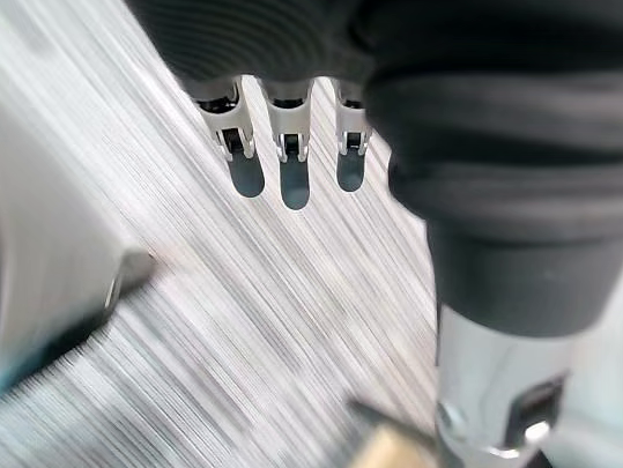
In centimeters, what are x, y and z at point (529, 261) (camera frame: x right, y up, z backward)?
(3.8, -0.5, -6.0)

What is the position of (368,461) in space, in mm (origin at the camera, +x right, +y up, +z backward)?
(90, -364, -542)

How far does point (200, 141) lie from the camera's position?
59.1 cm

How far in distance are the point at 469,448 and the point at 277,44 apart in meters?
0.109

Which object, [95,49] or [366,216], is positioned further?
[366,216]

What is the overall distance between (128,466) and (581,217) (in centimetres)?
61.9

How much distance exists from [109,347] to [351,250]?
445 millimetres

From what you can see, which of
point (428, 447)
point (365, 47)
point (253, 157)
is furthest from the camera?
point (428, 447)

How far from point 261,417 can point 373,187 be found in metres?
0.497

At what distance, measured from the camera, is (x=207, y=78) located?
0.271 ft

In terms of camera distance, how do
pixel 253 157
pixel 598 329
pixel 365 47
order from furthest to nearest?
pixel 598 329 > pixel 253 157 > pixel 365 47

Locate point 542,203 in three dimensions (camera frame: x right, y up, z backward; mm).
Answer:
(35, 5, -53)

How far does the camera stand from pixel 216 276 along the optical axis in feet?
1.888

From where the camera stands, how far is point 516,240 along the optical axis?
2.26 inches

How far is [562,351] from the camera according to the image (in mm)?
70

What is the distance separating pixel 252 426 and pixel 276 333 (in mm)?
154

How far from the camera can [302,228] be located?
661 millimetres

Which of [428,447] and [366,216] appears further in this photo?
[366,216]

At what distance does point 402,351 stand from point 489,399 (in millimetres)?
703

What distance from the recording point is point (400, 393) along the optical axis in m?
0.714

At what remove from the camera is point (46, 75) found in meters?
0.493

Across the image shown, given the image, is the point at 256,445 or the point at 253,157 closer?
the point at 253,157

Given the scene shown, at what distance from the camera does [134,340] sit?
507mm
